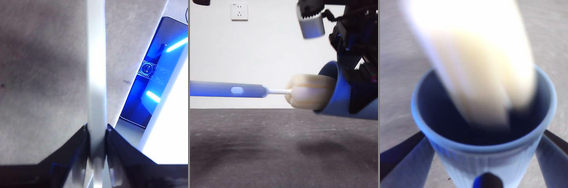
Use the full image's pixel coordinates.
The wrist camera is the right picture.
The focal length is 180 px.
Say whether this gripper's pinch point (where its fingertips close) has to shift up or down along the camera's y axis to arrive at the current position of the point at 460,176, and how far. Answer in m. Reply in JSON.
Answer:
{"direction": "down", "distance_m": 0.018}

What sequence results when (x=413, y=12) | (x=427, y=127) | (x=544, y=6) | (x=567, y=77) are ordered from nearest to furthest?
(x=427, y=127) → (x=413, y=12) → (x=544, y=6) → (x=567, y=77)

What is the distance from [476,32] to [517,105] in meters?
0.122

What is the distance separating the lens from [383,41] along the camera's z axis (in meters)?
0.162

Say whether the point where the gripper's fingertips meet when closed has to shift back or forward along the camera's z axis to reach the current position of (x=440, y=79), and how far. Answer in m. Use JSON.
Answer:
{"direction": "back", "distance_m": 0.018}

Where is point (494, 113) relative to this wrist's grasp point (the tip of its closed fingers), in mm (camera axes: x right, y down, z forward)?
(8, -10, 5)

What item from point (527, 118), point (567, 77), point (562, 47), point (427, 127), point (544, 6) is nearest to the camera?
point (427, 127)

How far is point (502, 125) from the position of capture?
14.3 cm

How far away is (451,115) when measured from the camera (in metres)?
0.135

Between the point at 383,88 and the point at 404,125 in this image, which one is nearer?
the point at 383,88

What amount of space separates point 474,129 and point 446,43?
10.1 centimetres

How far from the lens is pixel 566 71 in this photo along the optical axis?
0.358 meters

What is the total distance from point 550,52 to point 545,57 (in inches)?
0.54

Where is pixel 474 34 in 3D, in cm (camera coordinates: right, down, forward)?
(0.0, -7.2, 21.2)

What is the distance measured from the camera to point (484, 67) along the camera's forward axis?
17.1 centimetres

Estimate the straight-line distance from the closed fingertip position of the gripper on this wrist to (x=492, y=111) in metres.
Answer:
0.014

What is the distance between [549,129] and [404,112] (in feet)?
1.041

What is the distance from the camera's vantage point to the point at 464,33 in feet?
0.672

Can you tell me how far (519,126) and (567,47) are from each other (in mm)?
277

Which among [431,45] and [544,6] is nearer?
[431,45]

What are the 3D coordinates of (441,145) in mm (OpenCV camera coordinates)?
(-13, 21, 73)

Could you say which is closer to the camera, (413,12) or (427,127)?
(427,127)

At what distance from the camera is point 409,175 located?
3.52 inches

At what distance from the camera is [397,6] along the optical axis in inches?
6.35

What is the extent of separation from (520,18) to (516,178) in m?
0.219

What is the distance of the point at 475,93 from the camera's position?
139 millimetres

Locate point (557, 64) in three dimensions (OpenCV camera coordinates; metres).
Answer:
(0.161, -0.057, 0.332)
